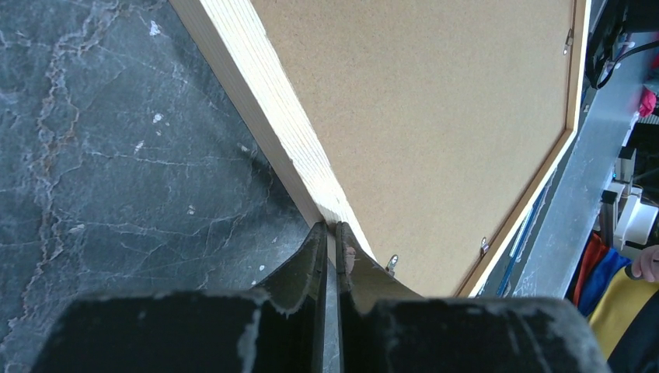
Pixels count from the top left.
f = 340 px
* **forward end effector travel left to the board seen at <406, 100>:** 7 centimeters
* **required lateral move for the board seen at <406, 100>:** Right
